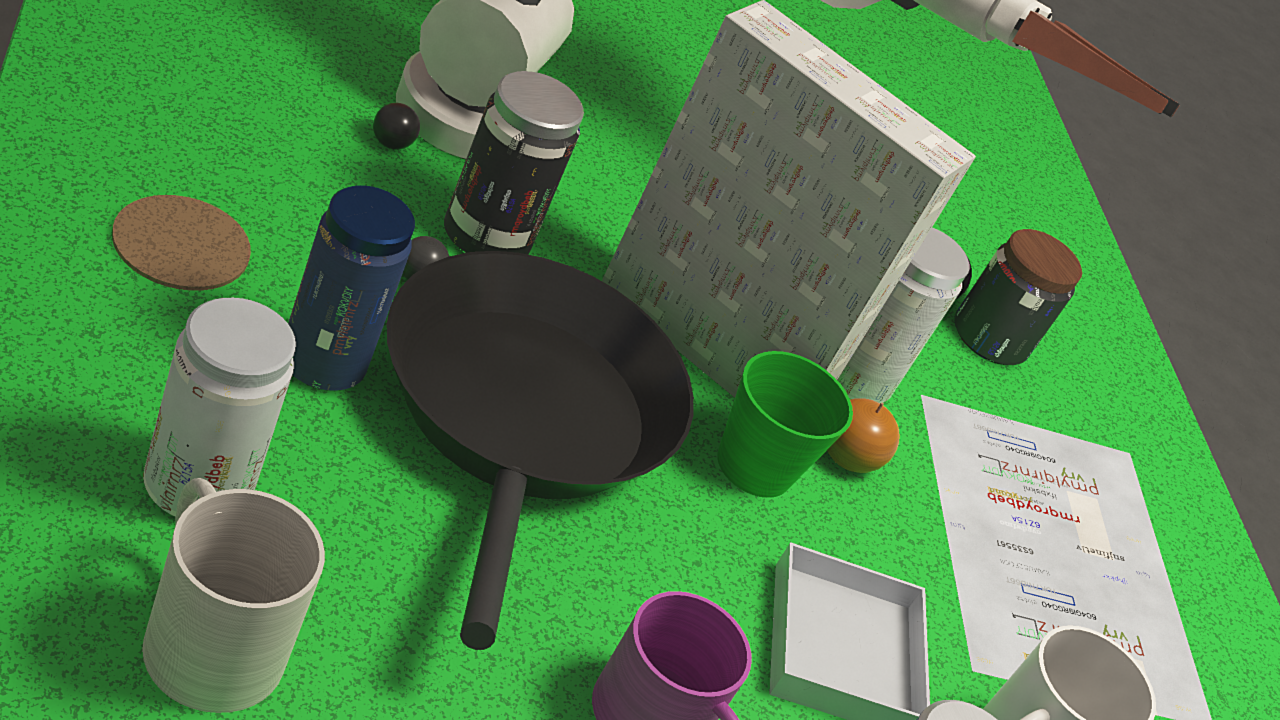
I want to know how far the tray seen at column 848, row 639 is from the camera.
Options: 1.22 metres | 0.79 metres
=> 1.22 metres
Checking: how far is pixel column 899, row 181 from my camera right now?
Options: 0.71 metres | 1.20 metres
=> 1.20 metres
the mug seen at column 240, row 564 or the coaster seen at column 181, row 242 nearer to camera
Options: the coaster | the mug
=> the mug
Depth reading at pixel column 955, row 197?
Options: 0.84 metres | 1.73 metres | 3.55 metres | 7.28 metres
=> 1.73 metres
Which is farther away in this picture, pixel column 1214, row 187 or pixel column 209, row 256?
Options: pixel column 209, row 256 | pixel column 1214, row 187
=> pixel column 1214, row 187
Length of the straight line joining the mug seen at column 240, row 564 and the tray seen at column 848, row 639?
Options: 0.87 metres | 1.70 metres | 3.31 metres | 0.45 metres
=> 0.45 metres
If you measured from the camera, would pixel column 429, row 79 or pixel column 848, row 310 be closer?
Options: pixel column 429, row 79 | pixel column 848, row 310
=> pixel column 848, row 310
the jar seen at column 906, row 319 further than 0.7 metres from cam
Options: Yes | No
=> Yes
